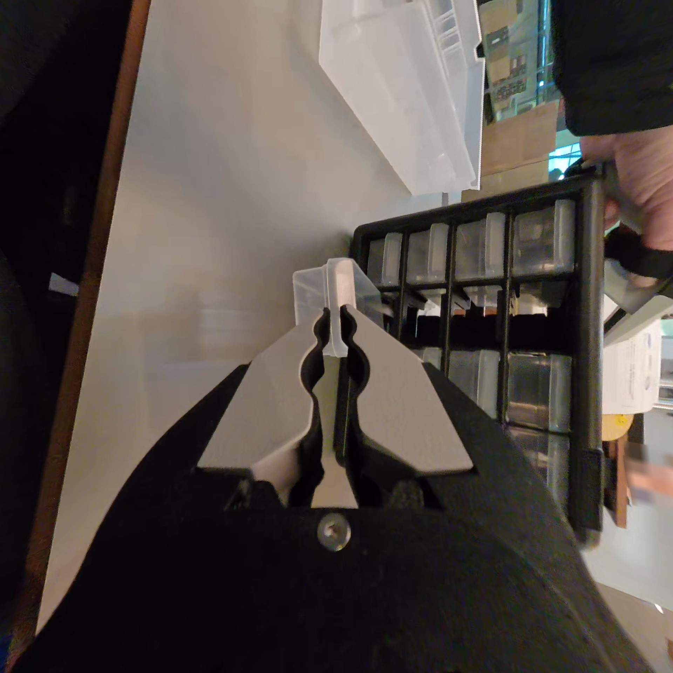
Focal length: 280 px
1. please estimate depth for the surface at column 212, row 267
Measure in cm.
18.5 cm
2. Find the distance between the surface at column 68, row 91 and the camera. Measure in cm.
13.0 cm
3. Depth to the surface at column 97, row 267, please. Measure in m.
0.138 m
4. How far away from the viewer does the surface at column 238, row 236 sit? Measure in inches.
7.9 in
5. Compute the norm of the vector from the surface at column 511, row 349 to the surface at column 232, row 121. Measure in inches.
10.7 in
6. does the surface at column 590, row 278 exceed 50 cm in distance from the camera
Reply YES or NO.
NO
